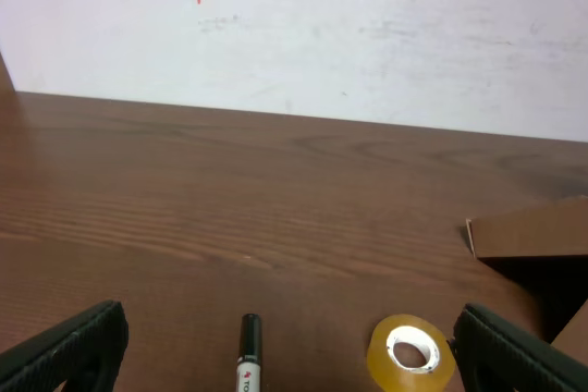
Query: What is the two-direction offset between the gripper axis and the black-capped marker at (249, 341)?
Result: left: 2.6cm and down: 12.4cm
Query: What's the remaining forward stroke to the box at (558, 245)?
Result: 14.3cm
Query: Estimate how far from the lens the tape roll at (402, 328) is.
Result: 25.2cm
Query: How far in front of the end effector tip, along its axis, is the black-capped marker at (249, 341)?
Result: 10.4cm
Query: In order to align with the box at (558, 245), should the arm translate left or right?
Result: right
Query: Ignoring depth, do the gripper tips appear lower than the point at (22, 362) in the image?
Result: no
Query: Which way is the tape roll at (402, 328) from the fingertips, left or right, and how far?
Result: right: 8.2cm
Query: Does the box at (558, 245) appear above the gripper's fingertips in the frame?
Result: yes
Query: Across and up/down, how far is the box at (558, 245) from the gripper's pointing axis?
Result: right: 19.7cm and down: 7.1cm
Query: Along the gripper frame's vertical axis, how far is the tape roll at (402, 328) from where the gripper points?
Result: down: 12.3cm
